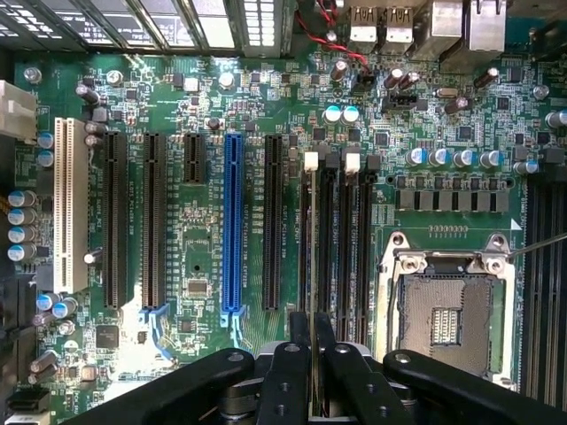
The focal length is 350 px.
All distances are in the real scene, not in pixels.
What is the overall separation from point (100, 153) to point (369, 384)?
169 millimetres

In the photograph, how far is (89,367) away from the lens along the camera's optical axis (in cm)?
18.4

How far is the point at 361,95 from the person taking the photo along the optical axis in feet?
0.609

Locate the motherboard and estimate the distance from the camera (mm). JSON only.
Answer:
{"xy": [205, 257], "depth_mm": 185}

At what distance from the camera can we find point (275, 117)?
0.185 m

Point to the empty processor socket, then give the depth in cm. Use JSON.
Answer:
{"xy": [447, 310], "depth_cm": 18.8}

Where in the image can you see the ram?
[312, 266]

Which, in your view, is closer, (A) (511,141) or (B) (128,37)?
(B) (128,37)

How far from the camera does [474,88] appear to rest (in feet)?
0.615

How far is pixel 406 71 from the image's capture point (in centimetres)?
18.6

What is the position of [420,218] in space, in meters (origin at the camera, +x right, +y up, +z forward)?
(0.074, -0.001, 0.188)

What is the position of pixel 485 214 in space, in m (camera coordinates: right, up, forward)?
(0.111, 0.001, 0.189)

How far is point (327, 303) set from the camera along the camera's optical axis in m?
0.185

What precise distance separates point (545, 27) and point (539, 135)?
55 millimetres

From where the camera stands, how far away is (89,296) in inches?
7.24

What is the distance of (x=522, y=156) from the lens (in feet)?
0.616

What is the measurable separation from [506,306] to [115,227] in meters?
0.213

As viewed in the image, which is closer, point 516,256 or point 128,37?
point 128,37

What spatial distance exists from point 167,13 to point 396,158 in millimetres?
137
